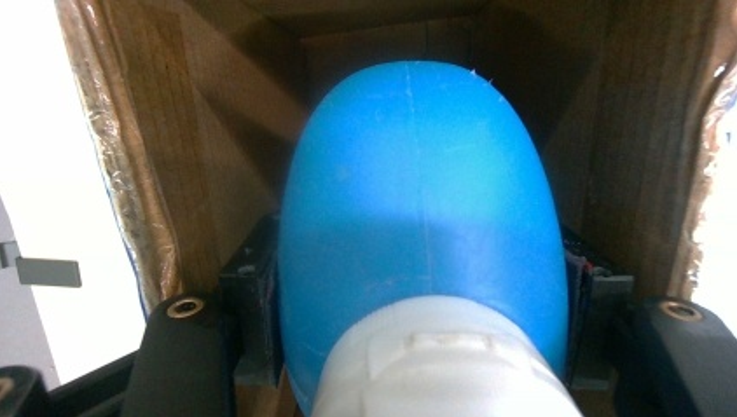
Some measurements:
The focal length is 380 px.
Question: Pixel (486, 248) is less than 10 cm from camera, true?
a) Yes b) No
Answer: a

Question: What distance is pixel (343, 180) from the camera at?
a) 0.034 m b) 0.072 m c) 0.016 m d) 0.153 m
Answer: b

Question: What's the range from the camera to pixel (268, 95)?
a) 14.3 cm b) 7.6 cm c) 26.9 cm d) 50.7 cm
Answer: a

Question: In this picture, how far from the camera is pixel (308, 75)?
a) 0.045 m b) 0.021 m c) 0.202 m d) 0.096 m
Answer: c

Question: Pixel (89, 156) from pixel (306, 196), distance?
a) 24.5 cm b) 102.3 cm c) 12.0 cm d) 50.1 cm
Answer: a

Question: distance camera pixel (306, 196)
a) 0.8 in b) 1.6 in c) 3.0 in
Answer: c

